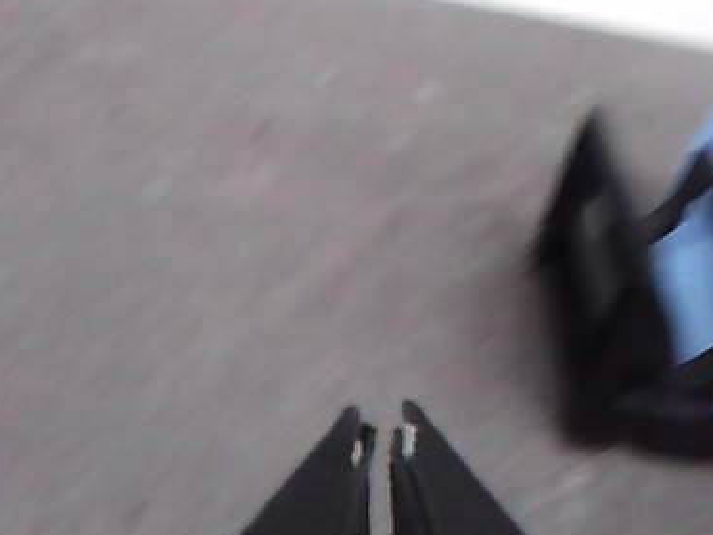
1. Is it the surface at 8,158 or the surface at 470,27 that's closer to the camera?
The surface at 8,158, it seems.
2. Is it the surface at 549,466 or the surface at 213,169 that's closer to the camera?
The surface at 549,466, it seems.
3. Is it the surface at 252,137 or the surface at 66,463 that's closer to the camera?
The surface at 66,463, it seems.
4. Could you check if the surface at 33,171 is closer to the camera than 10 inches?
No.
5. In the actual world, the surface at 8,158 is how far from the surface at 549,466?
Somewhere around 11.1 inches.
